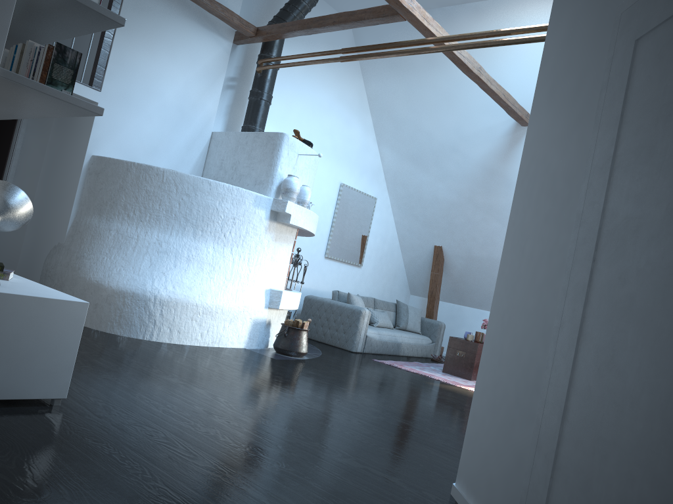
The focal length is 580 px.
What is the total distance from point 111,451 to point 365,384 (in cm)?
327

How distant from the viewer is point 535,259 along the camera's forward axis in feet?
7.88

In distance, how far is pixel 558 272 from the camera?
218cm

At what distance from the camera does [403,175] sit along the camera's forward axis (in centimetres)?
970

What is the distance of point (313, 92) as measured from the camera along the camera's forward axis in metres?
8.39

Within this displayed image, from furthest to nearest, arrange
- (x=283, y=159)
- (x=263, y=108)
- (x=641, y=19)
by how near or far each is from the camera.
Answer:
1. (x=263, y=108)
2. (x=283, y=159)
3. (x=641, y=19)

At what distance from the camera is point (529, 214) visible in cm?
257

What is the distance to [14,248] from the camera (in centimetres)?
626

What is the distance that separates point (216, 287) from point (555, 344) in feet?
13.4

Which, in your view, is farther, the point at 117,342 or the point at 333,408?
the point at 117,342

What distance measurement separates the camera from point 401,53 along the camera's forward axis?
5.63m

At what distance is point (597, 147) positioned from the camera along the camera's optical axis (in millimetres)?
2071

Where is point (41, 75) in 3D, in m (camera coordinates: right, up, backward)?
(-1.32, 0.80, -2.62)

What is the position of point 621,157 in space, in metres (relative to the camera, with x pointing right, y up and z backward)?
(0.93, 0.31, -1.91)

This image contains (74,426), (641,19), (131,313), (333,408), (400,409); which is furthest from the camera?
(131,313)

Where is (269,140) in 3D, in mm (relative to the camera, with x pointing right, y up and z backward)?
(-720, 1203, -6295)

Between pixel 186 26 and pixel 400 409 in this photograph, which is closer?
pixel 400 409

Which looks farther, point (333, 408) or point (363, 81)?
point (363, 81)

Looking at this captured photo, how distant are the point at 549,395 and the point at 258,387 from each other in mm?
2587

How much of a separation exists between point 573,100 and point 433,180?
7.02 meters

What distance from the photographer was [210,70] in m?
6.80

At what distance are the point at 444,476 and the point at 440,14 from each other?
658cm

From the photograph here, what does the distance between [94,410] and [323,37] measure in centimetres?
687
